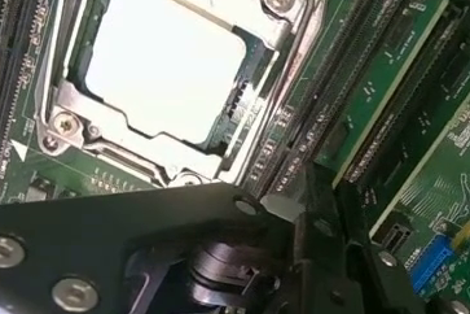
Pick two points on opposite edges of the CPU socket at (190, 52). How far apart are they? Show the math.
Physical size ~ 7.9 cm
Endpoints: (51, 27), (298, 73)
Size in pixels = sqrt((298 - 51)**2 + (73 - 27)**2) = 251 px
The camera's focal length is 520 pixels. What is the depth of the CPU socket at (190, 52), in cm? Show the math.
Depth = focal length * physical size / size in pixels = 520 * 7.9 / 251 = 16.4 cm
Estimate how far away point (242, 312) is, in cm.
11.5
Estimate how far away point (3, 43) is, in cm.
16.5
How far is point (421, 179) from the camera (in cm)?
18.0
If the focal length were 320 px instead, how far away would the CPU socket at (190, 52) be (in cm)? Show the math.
Depth = focal length * physical size / size in pixels = 320 * 7.9 / 251 = 10.1 cm
